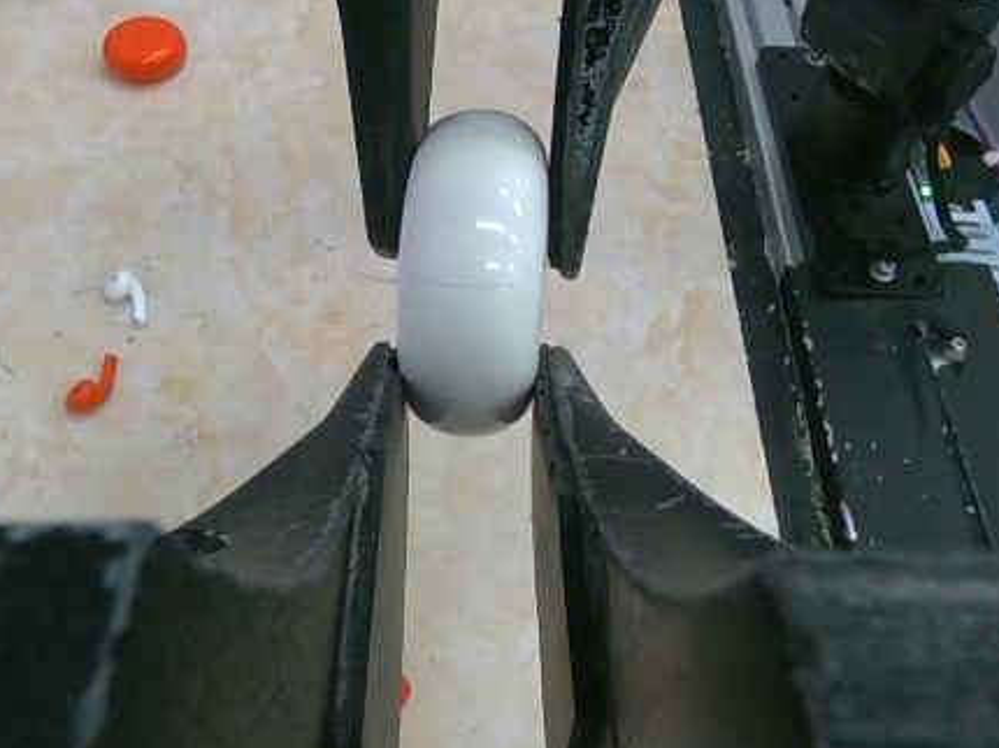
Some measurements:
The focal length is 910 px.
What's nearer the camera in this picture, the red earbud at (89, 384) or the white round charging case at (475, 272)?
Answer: the white round charging case
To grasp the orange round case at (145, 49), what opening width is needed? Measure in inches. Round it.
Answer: 2 inches
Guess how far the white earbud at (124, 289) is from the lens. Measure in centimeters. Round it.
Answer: 45 centimeters
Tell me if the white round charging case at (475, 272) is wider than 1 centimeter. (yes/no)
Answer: yes
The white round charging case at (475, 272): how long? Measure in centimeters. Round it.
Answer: 5 centimeters
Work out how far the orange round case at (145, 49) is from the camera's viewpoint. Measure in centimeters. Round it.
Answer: 54 centimeters
